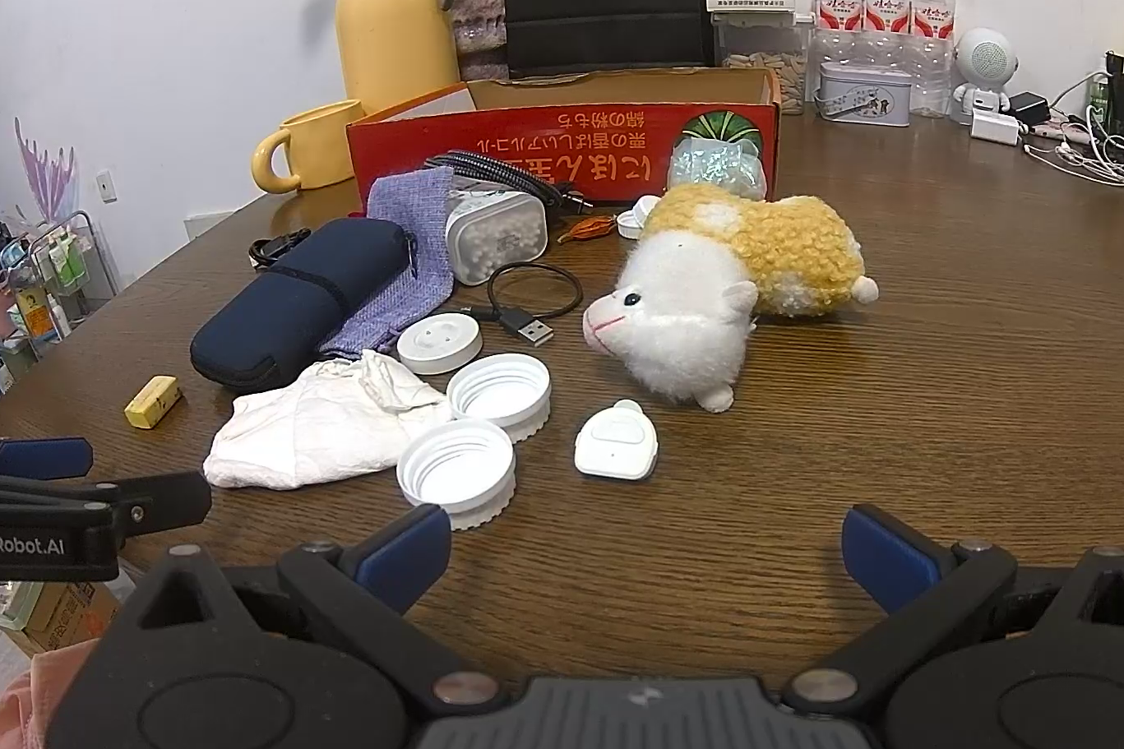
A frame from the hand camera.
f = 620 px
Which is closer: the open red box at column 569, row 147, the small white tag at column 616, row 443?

The small white tag

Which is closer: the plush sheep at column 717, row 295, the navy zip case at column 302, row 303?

The plush sheep

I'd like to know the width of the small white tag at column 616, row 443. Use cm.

2.9 cm

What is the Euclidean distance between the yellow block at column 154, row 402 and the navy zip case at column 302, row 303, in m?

0.102 m

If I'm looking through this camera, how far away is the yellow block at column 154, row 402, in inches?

9.6 in

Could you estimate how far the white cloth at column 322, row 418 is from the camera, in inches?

8.9 in

